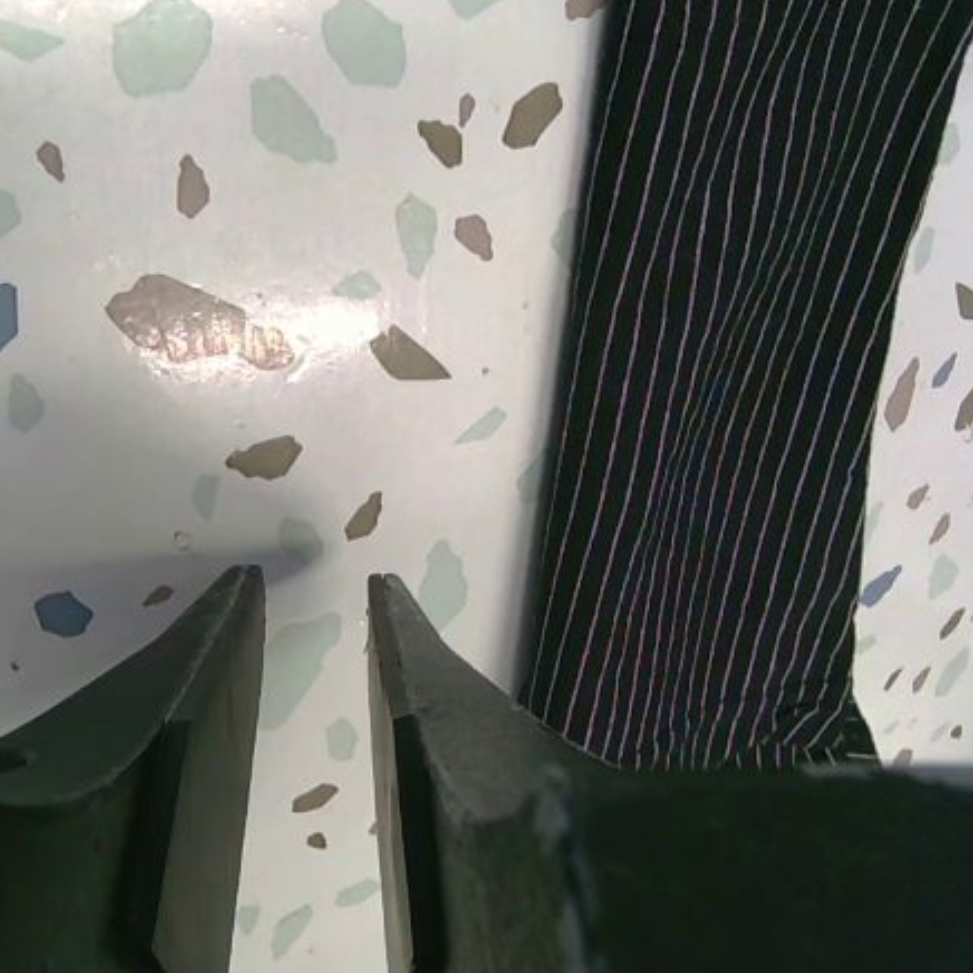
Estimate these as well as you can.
Operator: How far from the tips of my gripper is the striped fabric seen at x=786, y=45? Answer in a sentence.
Robot: I estimate 137mm.
